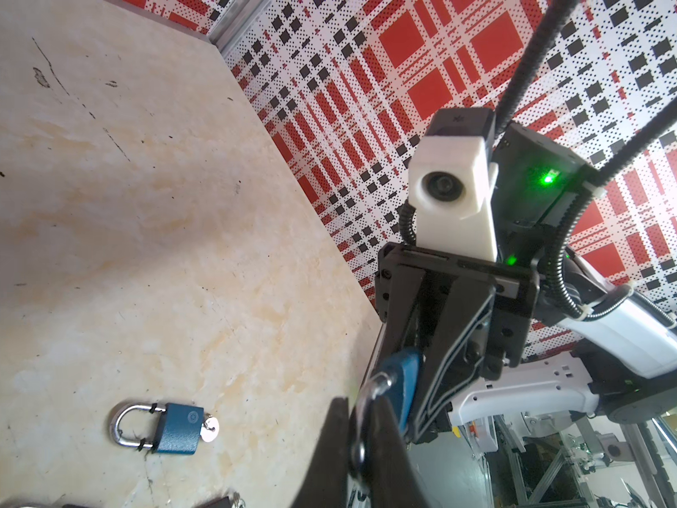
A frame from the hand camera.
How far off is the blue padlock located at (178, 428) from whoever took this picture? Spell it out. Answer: two hundred seventy-two millimetres
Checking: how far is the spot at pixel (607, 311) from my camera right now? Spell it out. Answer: two hundred forty-three millimetres
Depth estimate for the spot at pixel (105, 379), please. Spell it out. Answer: two hundred sixty millimetres
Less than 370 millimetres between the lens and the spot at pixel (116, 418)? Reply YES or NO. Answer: YES
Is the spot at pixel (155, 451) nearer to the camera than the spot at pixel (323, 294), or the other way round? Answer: the spot at pixel (155, 451)
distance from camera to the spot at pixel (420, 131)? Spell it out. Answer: six hundred ten millimetres
